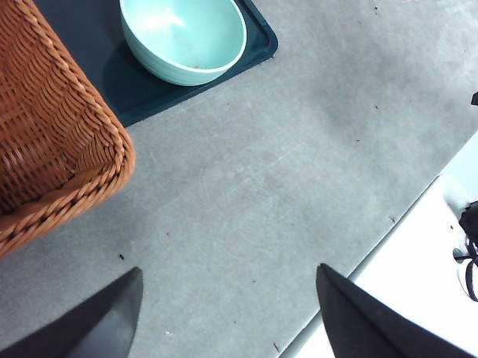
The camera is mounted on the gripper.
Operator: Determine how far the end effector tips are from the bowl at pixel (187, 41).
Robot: about 33.4 centimetres
